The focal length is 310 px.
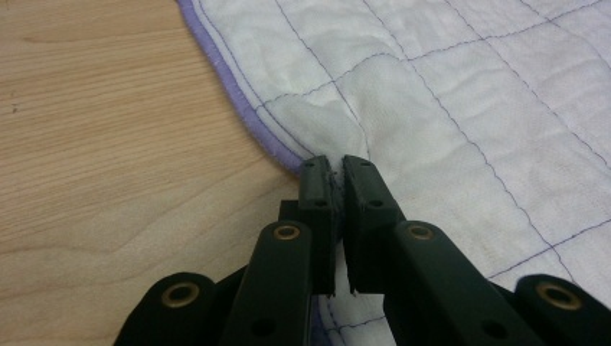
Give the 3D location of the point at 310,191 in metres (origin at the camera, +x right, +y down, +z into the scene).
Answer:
(0.001, 0.005, 0.084)

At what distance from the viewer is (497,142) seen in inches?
5.07

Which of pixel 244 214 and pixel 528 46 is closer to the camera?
pixel 244 214

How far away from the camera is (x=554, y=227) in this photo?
0.113 metres

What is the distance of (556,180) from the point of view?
12.2cm

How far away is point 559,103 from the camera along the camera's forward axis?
14.0 cm

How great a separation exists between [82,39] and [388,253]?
0.518ft

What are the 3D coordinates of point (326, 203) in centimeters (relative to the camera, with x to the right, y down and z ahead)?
(0.5, 0.8, 8.0)

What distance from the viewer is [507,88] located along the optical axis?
0.468 feet

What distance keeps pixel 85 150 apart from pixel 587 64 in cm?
22.3

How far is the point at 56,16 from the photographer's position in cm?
14.5

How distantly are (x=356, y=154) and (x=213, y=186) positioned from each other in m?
0.051

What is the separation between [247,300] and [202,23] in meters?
0.139

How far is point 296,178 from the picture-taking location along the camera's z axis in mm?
106

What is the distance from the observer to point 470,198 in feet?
0.381

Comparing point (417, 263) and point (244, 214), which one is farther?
point (244, 214)

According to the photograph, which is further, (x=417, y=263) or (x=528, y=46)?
(x=528, y=46)

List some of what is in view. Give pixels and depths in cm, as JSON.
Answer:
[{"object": "cloth", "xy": [467, 87], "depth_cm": 14.2}]
